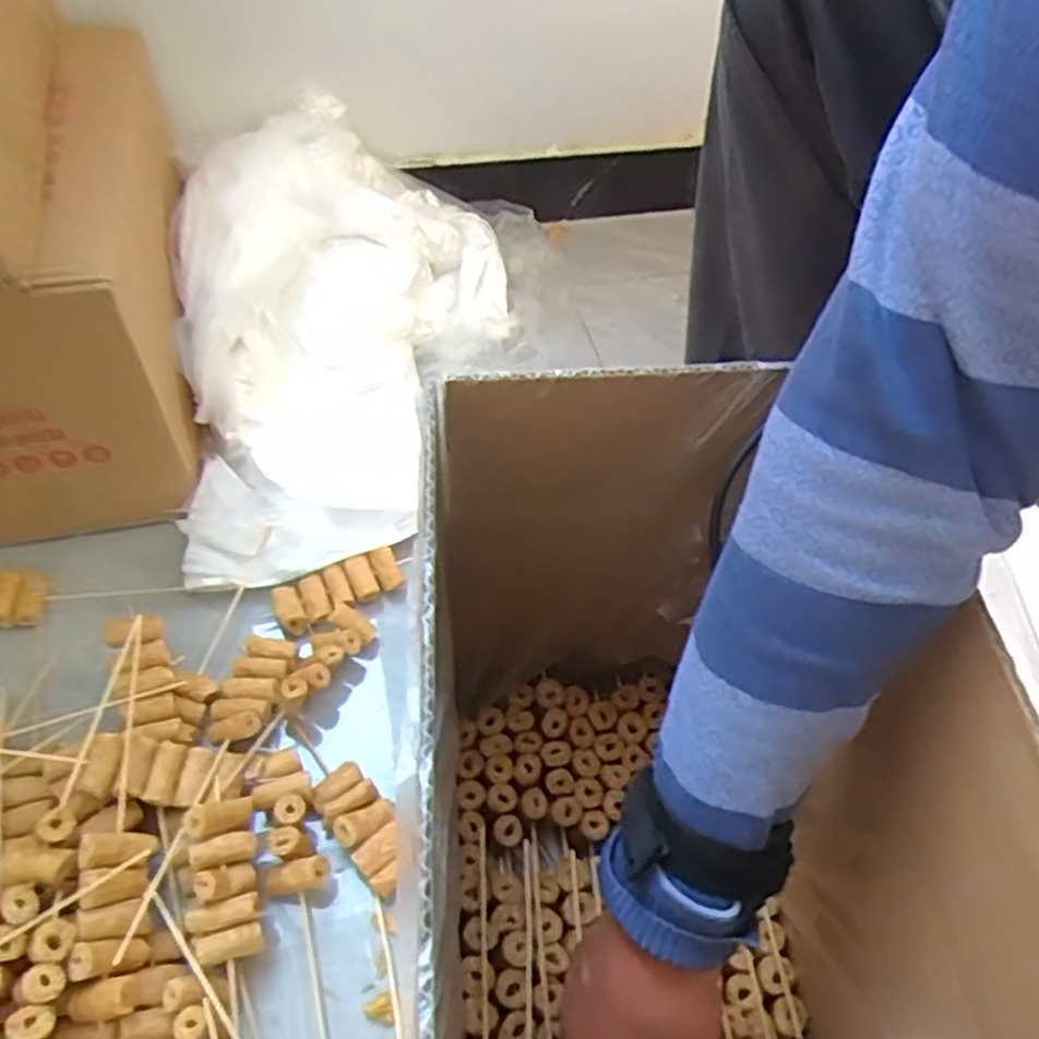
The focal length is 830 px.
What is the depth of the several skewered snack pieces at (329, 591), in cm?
64.5
